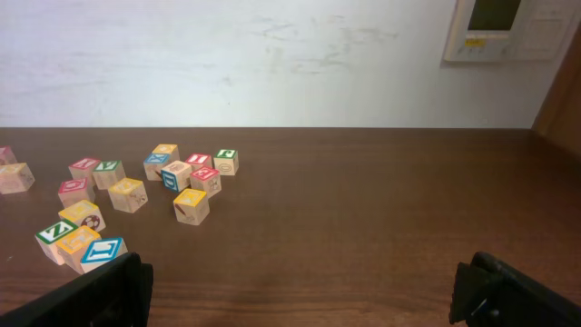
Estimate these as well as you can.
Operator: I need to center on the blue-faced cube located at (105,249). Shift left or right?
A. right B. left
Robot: B.
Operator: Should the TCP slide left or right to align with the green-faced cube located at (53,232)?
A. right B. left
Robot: B.
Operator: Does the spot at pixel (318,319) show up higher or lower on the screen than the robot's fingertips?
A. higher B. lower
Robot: B.
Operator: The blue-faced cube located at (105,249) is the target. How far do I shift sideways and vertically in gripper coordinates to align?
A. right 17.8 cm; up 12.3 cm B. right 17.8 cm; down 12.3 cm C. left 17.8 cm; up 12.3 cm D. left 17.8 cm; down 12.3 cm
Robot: D.
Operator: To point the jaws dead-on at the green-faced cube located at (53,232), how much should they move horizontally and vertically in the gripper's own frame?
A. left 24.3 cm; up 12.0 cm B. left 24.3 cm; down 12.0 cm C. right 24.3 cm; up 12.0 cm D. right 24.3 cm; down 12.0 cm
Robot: B.
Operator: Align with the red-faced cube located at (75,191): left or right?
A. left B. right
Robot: A.
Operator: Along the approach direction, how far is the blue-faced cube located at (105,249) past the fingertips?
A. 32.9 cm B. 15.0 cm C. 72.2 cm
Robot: B.
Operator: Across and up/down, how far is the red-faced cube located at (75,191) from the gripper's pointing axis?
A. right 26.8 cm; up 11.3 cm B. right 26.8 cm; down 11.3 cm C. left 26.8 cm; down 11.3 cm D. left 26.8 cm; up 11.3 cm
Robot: C.
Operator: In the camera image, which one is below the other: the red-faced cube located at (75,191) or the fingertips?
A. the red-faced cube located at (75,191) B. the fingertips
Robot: B.
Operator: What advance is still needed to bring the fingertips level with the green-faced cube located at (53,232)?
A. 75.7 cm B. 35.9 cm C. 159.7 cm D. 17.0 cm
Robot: D.
